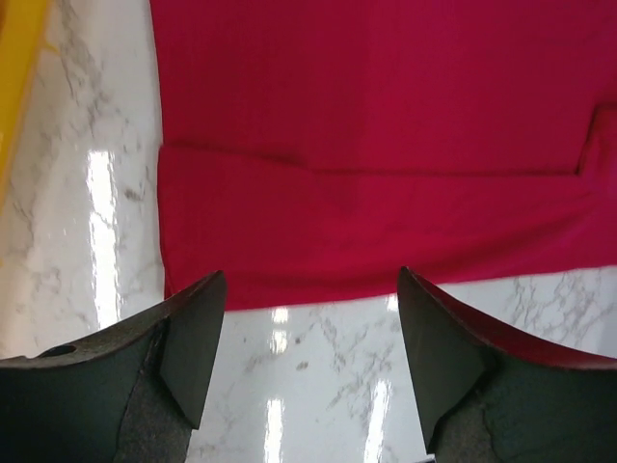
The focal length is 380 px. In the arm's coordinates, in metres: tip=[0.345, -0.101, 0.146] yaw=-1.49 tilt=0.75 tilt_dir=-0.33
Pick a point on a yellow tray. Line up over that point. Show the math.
Yellow tray: at (22, 16)
Spot straight below the gripper: (247, 223)
Offset right in the picture ≈ -0.102 m
Offset up in the picture ≈ 0.106 m
Picture right, in the arm's axes = (cos(yaw), sin(yaw)) = (cos(-1.49), sin(-1.49)) = (0.081, -0.997)
Picture up, in the arm's axes = (-sin(yaw), cos(yaw)) = (0.997, 0.081)
Move = offset right · picture right + offset up · picture up = -0.102 · (0.081, -0.997) + 0.106 · (0.997, 0.081) = (0.097, 0.110) m
Goal = tip + move = (0.345, -0.101) + (0.097, 0.110) = (0.442, 0.009) m
Distance to move = √(0.097² + 0.110²) = 0.147 m
Lined up before moving (within 0.02 m)? 0.147 ≥ 0.02, so no
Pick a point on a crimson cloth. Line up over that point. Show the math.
Crimson cloth: at (350, 140)
Spot straight below the gripper: (247, 223)
Offset right in the picture ≈ 0.080 m
Offset up in the picture ≈ 0.059 m
Picture right, in the arm's axes = (cos(yaw), sin(yaw)) = (cos(-1.49), sin(-1.49)) = (0.081, -0.997)
Picture up, in the arm's axes = (-sin(yaw), cos(yaw)) = (0.997, 0.081)
Move = offset right · picture right + offset up · picture up = 0.080 · (0.081, -0.997) + 0.059 · (0.997, 0.081) = (0.065, -0.075) m
Goal = tip + move = (0.345, -0.101) + (0.065, -0.075) = (0.410, -0.176) m
Distance to move = √(0.065² + (-0.075)²) = 0.099 m
Lined up before moving (within 0.02 m)? 0.099 ≥ 0.02, so no
